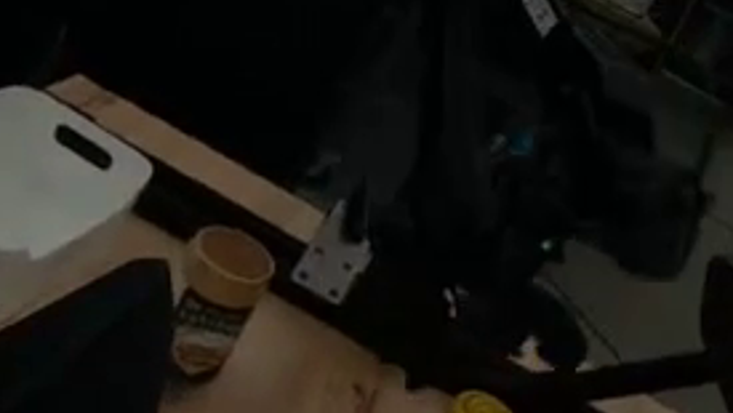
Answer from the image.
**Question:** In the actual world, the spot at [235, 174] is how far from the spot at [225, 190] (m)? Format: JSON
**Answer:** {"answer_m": 0.045}

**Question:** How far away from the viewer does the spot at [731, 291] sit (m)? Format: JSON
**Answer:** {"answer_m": 0.103}

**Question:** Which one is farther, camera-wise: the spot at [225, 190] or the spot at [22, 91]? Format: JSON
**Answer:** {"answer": "spot at [225, 190]"}

